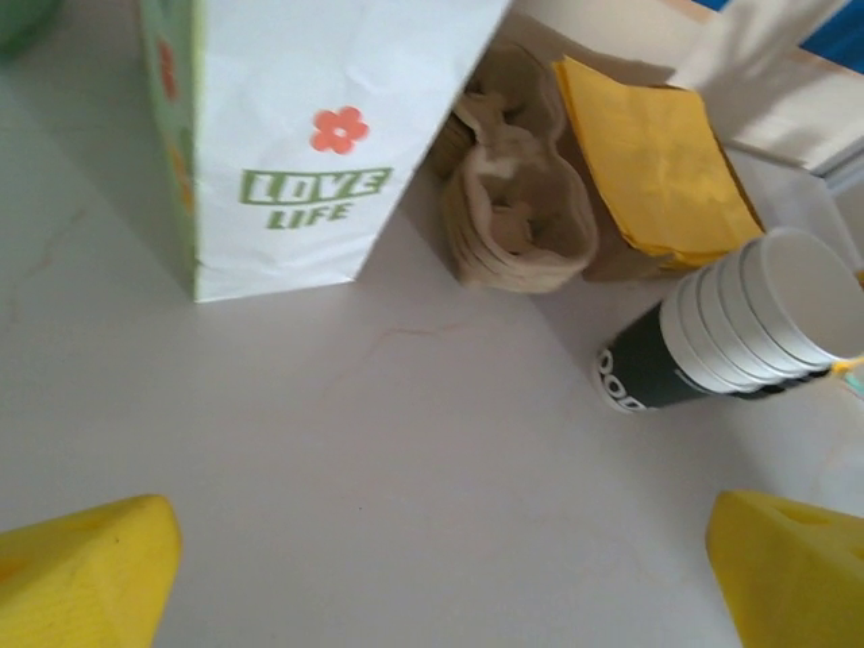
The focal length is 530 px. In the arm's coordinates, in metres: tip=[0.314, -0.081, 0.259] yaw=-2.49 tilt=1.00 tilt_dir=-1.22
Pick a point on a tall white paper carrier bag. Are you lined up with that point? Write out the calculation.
Tall white paper carrier bag: at (270, 81)
Spot straight below the gripper: (261, 577)
Offset right in the picture ≈ -0.043 m
Offset up in the picture ≈ 0.158 m
Picture right, in the arm's axes = (cos(yaw), sin(yaw)) = (cos(-2.49), sin(-2.49)) = (-0.795, -0.606)
Picture up, in the arm's axes = (-sin(yaw), cos(yaw)) = (0.606, -0.795)
Move = offset right × picture right + offset up × picture up = -0.043 × (-0.795, -0.606) + 0.158 × (0.606, -0.795) = (0.130, -0.100) m
New position = tip + move = (0.314, -0.081) + (0.130, -0.100) = (0.444, -0.181) m
Distance to move = √(0.130² + (-0.100)²) = 0.164 m
Lined up (within 0.02 m)? 0.164 ≥ 0.02, so no
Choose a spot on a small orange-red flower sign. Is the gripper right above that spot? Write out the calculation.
Small orange-red flower sign: at (339, 128)
Spot straight below the gripper: (261, 577)
Offset right in the picture ≈ -0.012 m (as if seen from straight overhead; perspective puts the point's pixel right of the landing spot)
Offset up in the picture ≈ 0.170 m
Picture right, in the arm's axes = (cos(yaw), sin(yaw)) = (cos(-2.49), sin(-2.49)) = (-0.795, -0.606)
Picture up, in the arm's axes = (-sin(yaw), cos(yaw)) = (0.606, -0.795)
Move = offset right × picture right + offset up × picture up = -0.012 × (-0.795, -0.606) + 0.170 × (0.606, -0.795) = (0.113, -0.128) m
New position = tip + move = (0.314, -0.081) + (0.113, -0.128) = (0.427, -0.209) m
Distance to move = √(0.113² + (-0.128)²) = 0.171 m
Lined up (within 0.02 m)? 0.171 ≥ 0.02, so no
